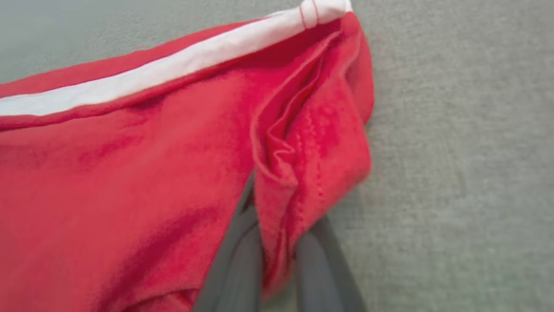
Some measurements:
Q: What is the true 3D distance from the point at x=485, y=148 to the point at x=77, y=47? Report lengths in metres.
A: 0.293 m
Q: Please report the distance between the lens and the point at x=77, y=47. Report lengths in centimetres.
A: 25.3 cm
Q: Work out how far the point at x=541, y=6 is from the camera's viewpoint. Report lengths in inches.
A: 5.1 in
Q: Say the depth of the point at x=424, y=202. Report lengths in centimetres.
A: 9.7 cm
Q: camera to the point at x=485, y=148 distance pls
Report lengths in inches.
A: 4.0 in
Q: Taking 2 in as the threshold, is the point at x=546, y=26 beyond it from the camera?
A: Yes
